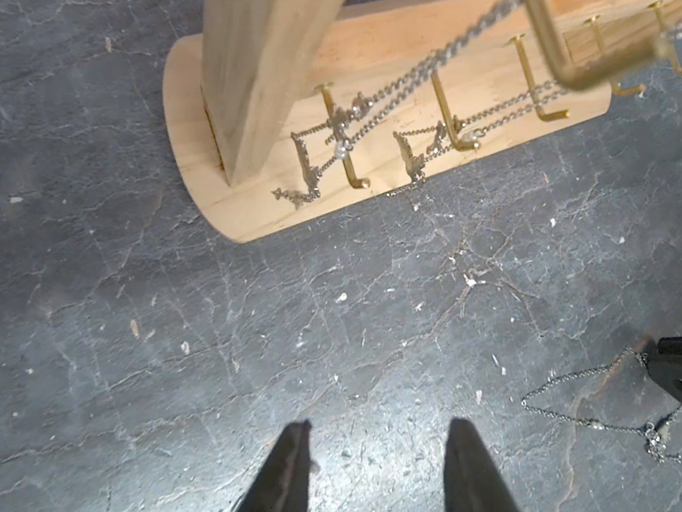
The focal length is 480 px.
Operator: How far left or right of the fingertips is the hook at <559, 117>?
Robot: 104 mm to the right.
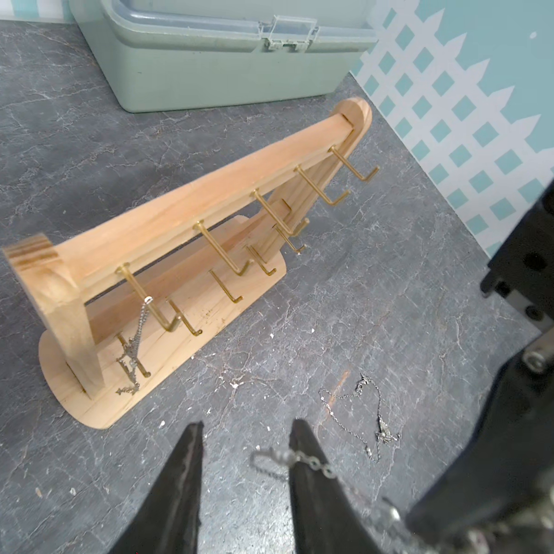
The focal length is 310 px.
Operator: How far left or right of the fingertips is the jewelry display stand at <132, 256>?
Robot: 44 mm to the left.
